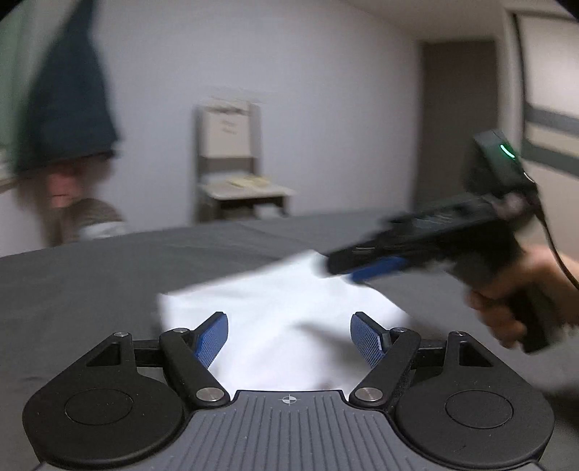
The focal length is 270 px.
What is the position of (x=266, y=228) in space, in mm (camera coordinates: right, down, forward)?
(-47, -51, 579)

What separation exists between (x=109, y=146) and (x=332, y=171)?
162.4 centimetres

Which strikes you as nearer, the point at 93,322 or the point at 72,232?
the point at 93,322

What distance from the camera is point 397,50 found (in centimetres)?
200.0

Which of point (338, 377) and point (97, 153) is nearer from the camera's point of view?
point (338, 377)

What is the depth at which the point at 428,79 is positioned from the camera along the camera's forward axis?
6.947ft

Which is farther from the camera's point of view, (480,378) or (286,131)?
(286,131)

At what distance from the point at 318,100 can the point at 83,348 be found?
207.2 cm

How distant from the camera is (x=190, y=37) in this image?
1218 millimetres

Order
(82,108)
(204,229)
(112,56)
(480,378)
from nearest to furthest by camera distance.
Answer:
(480,378), (204,229), (82,108), (112,56)

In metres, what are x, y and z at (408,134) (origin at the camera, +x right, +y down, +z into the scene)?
(1.242, -1.208, 2.388)

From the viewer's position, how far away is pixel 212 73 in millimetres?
1397

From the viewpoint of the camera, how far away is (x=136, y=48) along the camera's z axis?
42.58 inches

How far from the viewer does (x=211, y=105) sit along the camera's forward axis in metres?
1.448

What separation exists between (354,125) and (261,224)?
184.8cm

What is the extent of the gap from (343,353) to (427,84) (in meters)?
3.011

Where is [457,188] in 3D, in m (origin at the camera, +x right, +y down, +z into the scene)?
(1.585, -0.590, 2.103)

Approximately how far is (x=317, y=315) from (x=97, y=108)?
1318 millimetres

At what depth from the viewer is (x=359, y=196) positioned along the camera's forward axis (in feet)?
7.524

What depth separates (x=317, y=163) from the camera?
6.499ft

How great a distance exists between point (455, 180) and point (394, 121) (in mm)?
808

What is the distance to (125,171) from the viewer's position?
4.441ft

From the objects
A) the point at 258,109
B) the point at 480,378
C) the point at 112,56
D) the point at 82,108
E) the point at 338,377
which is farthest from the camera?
the point at 258,109
